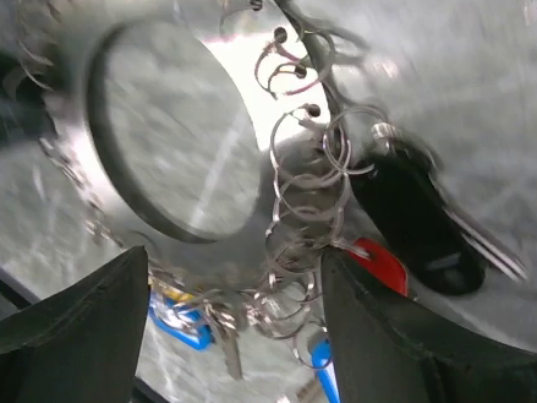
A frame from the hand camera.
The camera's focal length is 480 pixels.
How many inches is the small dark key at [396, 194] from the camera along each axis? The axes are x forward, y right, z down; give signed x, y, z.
(5.3, 1.6, 0.0)
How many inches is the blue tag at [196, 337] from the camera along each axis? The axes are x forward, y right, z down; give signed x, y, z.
(9.0, -1.0, 2.6)
